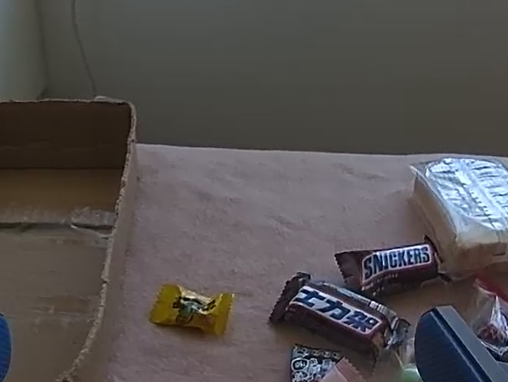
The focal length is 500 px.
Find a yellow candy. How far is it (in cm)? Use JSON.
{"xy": [180, 308], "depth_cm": 29.5}
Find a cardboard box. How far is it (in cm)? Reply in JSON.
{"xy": [8, 208], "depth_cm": 36.8}
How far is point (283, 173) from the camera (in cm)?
42.2
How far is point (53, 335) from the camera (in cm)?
27.5
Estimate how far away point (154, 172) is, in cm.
42.1
